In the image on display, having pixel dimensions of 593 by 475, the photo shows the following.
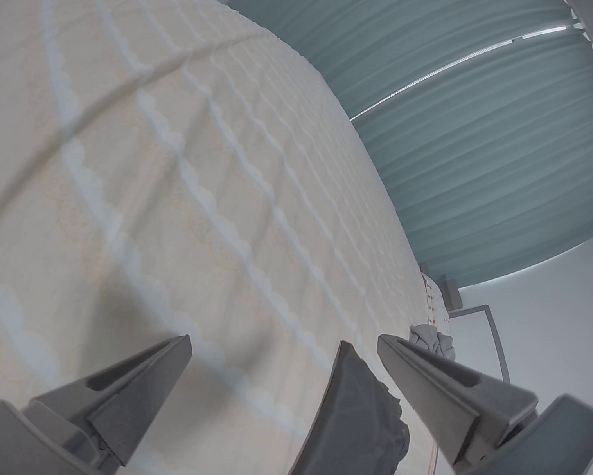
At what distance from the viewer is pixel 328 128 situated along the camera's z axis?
55.1 cm

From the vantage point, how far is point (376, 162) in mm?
1436

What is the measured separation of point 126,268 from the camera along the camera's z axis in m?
0.093

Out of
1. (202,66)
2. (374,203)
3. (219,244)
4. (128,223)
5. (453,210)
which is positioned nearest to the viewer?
(128,223)

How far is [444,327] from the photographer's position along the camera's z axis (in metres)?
0.961

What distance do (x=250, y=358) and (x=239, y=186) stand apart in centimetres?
15.3

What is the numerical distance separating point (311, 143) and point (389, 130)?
4.094 feet

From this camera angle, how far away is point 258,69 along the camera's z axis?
323mm

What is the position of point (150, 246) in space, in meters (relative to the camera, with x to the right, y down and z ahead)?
(-0.092, 0.006, 0.109)

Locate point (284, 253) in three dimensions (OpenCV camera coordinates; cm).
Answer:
(-1.2, 1.7, 21.2)

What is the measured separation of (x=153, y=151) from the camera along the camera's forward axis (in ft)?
0.411

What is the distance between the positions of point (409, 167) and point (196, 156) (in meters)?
1.571

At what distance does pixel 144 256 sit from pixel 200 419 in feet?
0.359

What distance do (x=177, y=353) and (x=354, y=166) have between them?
68.1 cm

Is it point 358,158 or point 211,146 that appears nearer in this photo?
point 211,146

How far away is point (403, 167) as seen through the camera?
4.495 feet

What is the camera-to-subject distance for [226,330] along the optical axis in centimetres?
13.3

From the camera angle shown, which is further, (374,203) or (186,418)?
(374,203)

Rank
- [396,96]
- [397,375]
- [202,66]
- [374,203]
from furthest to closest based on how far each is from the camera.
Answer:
[396,96], [374,203], [202,66], [397,375]

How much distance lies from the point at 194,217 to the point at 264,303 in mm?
92

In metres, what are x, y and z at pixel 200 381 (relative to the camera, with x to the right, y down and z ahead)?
(-0.060, 0.092, 0.103)

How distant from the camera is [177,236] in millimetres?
126

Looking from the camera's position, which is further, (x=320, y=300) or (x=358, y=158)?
(x=358, y=158)
